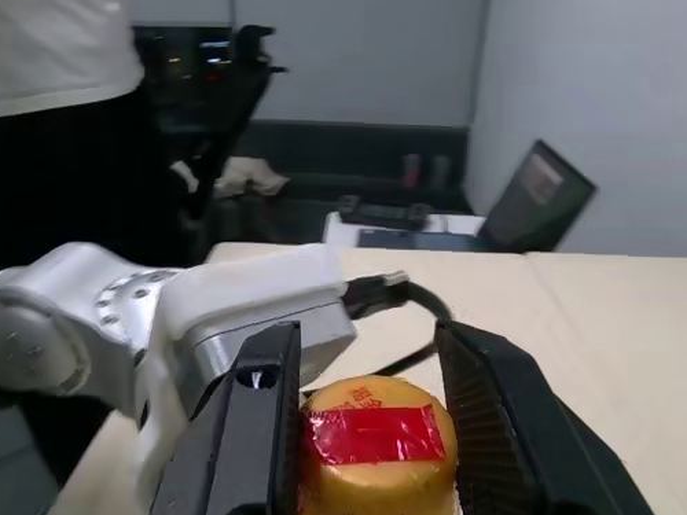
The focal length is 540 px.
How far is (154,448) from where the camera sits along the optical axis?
152mm

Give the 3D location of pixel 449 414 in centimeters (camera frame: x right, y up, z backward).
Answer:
(1.9, -2.7, -9.4)

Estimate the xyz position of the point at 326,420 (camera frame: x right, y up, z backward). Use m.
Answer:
(-0.003, -0.026, -0.085)

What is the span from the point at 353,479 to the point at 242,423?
2.1 cm

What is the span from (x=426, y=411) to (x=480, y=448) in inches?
0.42

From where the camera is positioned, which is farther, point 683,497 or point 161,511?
point 683,497

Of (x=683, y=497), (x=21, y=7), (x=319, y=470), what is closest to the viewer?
(x=319, y=470)

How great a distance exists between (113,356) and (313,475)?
0.150 metres

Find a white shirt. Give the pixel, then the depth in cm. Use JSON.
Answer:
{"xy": [6, 37], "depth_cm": 55.9}

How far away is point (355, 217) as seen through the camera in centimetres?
112.1

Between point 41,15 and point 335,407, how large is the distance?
65.4 cm

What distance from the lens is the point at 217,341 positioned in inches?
4.73

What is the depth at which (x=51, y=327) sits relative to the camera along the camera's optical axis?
8.55 inches

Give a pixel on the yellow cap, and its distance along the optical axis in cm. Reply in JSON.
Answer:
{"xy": [374, 484], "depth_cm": 7.7}

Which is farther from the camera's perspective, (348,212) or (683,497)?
(348,212)

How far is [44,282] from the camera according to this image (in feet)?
0.723

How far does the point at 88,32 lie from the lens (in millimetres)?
623

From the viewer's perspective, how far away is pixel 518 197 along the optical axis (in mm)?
1004

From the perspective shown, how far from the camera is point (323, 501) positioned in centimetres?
8.0
